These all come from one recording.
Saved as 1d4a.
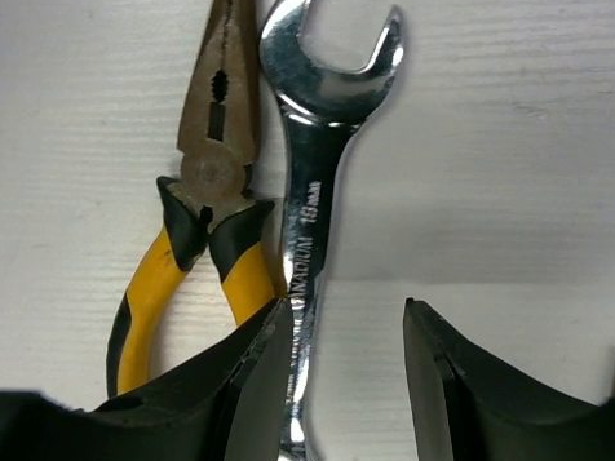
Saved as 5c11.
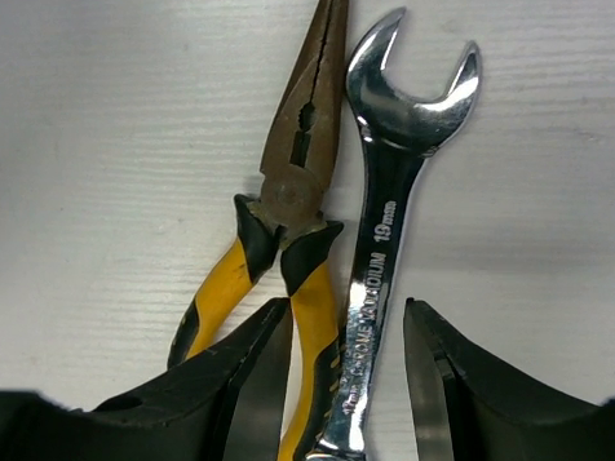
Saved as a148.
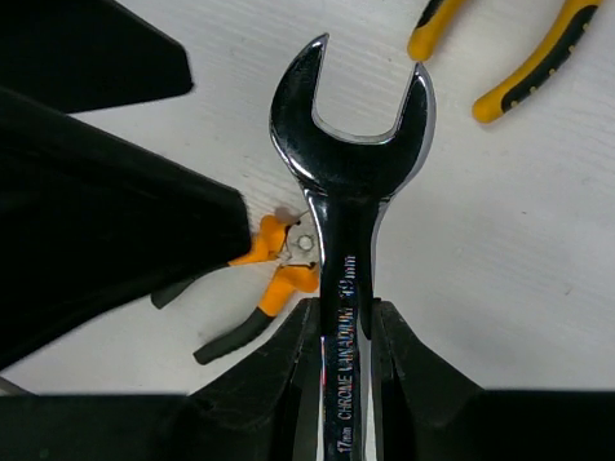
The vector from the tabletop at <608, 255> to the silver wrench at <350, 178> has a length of 6.2 inches.
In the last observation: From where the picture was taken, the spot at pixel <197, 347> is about 11.8 inches away.
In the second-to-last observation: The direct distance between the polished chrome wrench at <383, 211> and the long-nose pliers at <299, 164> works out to 1.2 inches.
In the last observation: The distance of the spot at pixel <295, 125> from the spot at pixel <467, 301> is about 6.2 inches.
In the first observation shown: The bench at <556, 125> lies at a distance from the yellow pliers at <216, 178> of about 3.7 inches.
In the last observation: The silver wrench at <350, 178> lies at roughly 4.7 inches from the camera.
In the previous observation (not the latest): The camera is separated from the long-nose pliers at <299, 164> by 5.8 inches.
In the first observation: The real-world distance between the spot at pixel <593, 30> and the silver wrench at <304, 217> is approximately 3.6 inches.
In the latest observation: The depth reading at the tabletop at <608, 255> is 8.5 inches.
